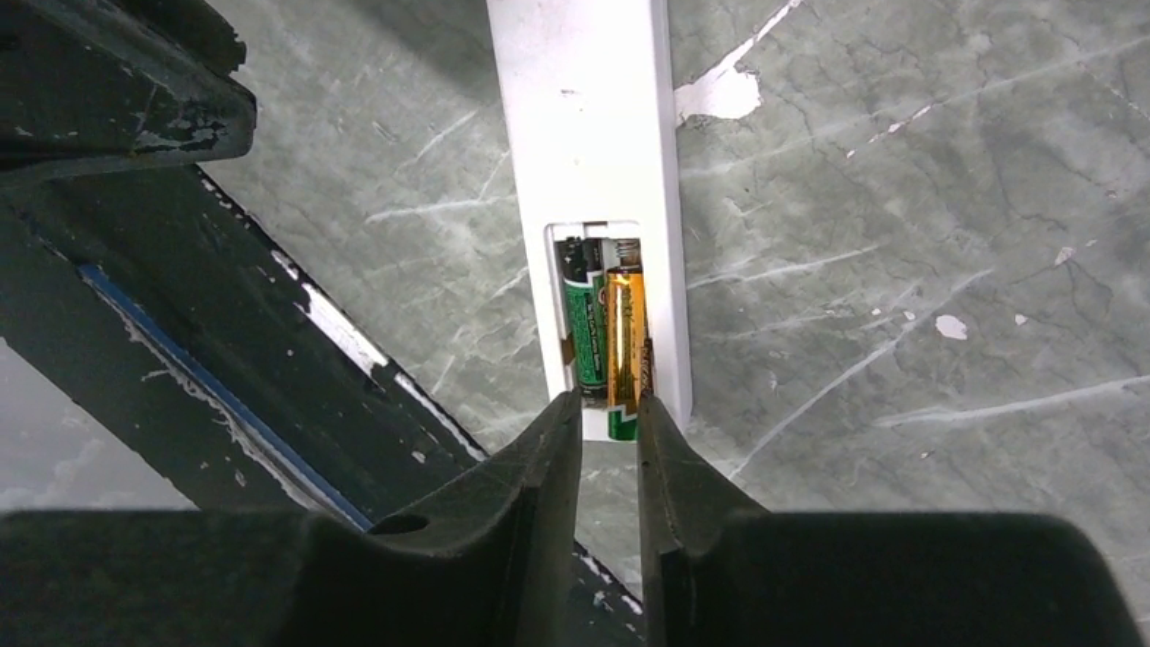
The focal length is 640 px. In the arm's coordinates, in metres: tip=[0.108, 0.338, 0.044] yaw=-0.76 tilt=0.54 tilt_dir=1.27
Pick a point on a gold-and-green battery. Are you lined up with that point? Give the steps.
Gold-and-green battery: pixel (626, 292)
Where the gripper would land: (619, 386)
Error right in the picture ≈ 0.001 m
Error up in the picture ≈ 0.023 m
Picture right, in the arm's axes = (cos(yaw), sin(yaw)) = (cos(-0.76), sin(-0.76)) = (0.725, -0.689)
Picture up, in the arm's axes = (-sin(yaw), cos(yaw)) = (0.689, 0.725)
Move = error right · picture right + error up · picture up = 0.001 · (0.725, -0.689) + 0.023 · (0.689, 0.725) = (0.017, 0.016) m
Target = tip + move = (0.108, 0.338) + (0.017, 0.016) = (0.125, 0.354) m
Distance to move = √(0.017² + 0.016²) = 0.023 m
Lined up (within 0.02 m)? 0.023 ≥ 0.02, so no
